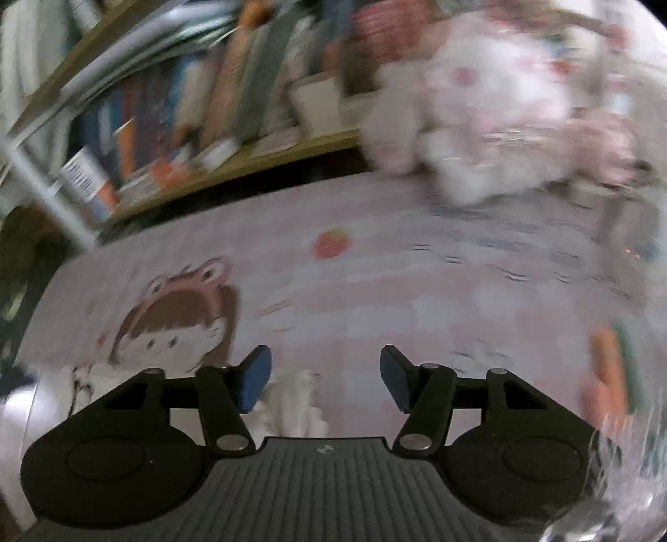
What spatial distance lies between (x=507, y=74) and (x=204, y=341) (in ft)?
1.185

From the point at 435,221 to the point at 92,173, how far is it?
56.6cm

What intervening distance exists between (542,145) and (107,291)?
0.570m

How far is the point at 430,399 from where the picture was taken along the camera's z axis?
2.82 inches

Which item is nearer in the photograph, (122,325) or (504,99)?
(504,99)

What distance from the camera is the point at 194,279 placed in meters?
0.336

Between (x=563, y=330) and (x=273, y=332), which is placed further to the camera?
(x=273, y=332)

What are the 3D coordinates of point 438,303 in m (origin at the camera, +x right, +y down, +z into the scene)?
(0.088, 0.019, 0.228)

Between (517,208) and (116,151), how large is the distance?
626 millimetres

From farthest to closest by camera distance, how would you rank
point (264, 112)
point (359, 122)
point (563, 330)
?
1. point (264, 112)
2. point (359, 122)
3. point (563, 330)

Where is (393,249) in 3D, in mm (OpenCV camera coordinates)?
(62, -26, 274)

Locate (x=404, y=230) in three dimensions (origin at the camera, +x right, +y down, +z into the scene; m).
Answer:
(0.076, -0.045, 0.284)

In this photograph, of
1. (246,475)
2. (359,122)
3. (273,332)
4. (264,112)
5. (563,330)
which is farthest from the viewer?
(264,112)

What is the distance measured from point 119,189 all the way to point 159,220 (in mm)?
128

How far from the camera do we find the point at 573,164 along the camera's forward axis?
206 millimetres

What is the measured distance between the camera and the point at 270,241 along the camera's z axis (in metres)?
0.331

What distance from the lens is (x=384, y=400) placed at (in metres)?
0.196

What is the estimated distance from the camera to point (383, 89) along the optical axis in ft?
0.934

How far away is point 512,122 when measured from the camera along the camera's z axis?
203 mm

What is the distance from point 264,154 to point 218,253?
0.485 feet

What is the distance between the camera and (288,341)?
0.816 ft

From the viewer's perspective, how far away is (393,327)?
0.747 feet

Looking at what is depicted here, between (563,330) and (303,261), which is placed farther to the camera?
(303,261)
